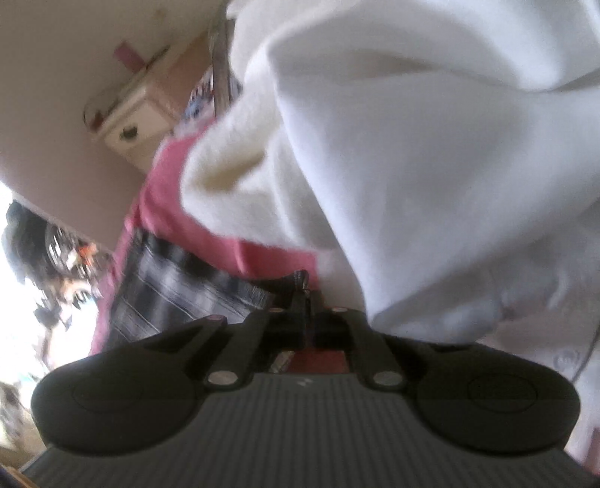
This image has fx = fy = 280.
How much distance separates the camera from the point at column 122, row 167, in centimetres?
Estimated at 105.8 centimetres.
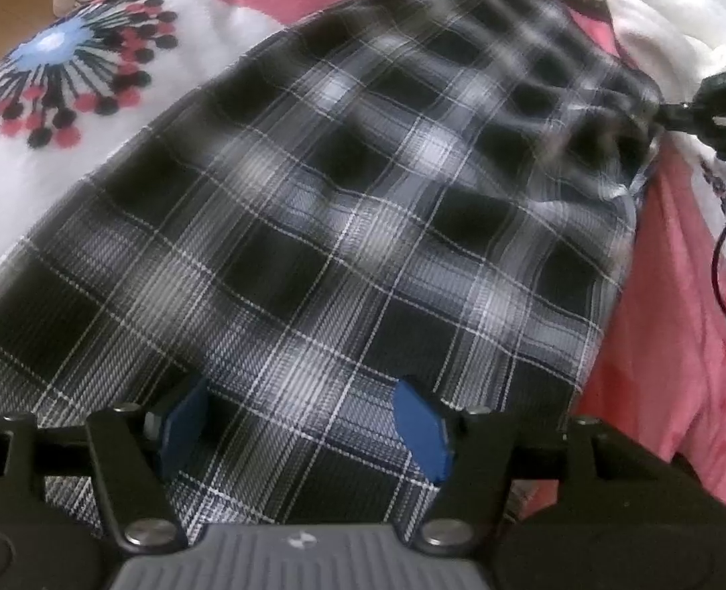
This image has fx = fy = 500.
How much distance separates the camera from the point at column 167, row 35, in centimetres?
Estimated at 20.3 centimetres.
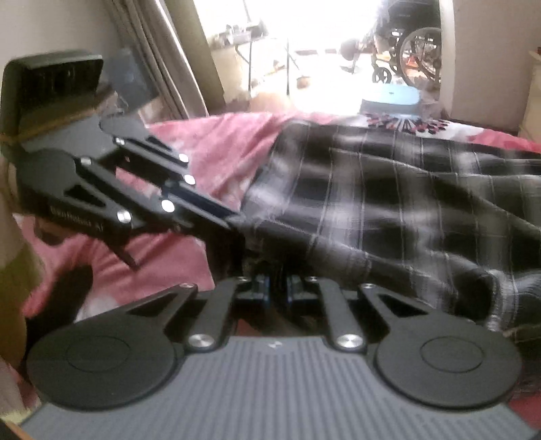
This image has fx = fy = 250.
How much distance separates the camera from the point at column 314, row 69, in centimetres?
Estimated at 203.6 centimetres.
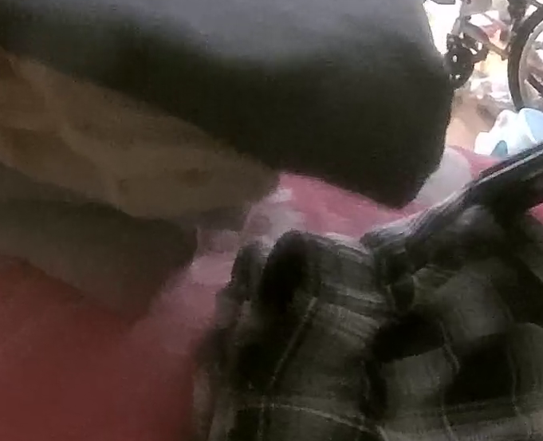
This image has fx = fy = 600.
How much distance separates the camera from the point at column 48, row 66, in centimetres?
Estimated at 14.5 centimetres.
